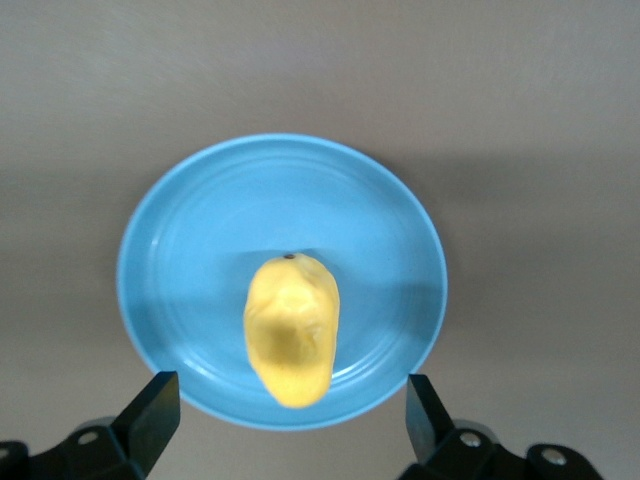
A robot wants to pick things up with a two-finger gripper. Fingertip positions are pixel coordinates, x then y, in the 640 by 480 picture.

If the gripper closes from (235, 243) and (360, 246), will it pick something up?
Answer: No

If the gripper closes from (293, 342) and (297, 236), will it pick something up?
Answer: No

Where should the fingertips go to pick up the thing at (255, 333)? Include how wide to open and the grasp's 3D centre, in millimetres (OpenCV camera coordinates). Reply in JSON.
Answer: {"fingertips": [[231, 314], [351, 324]], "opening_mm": 74, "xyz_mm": [-19, 48, 237]}

